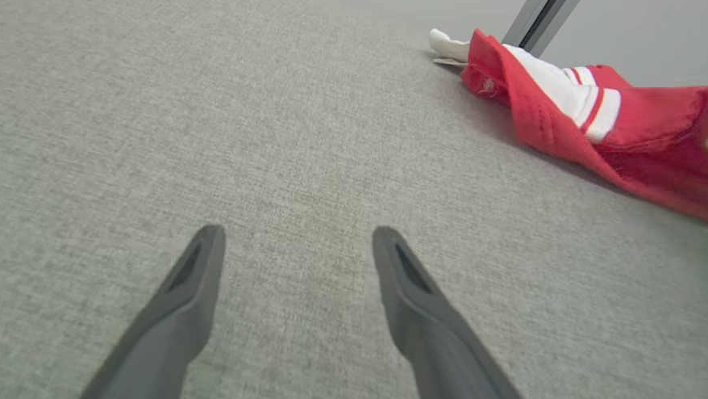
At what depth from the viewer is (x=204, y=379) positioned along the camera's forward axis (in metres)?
0.099

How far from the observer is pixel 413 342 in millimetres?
80

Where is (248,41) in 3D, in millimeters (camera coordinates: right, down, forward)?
(-62, -93, 230)

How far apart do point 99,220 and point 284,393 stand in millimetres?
79

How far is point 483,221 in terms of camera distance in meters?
0.175

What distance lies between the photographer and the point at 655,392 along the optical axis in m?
0.143

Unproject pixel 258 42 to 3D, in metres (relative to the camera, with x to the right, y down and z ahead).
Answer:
(-0.056, -0.093, 0.232)

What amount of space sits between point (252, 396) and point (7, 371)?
0.199 ft

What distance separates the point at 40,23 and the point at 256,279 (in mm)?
183

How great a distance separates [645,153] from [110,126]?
27.0 cm

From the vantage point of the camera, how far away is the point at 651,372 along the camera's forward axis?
14.8cm

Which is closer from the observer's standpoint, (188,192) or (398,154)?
(188,192)

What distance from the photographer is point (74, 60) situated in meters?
0.170

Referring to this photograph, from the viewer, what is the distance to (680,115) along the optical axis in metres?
0.225

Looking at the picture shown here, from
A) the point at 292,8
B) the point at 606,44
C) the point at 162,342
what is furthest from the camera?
the point at 606,44

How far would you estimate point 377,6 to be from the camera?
2.035 ft

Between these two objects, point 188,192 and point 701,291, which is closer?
point 188,192

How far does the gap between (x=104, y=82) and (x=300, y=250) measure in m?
0.118

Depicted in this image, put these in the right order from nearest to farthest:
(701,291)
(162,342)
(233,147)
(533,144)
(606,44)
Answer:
(162,342) < (233,147) < (701,291) < (533,144) < (606,44)

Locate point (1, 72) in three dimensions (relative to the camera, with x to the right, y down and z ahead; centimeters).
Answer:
(-14.9, -5.4, 15.1)

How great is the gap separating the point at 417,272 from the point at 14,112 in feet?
0.524

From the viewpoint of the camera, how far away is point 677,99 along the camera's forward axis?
22.9 centimetres
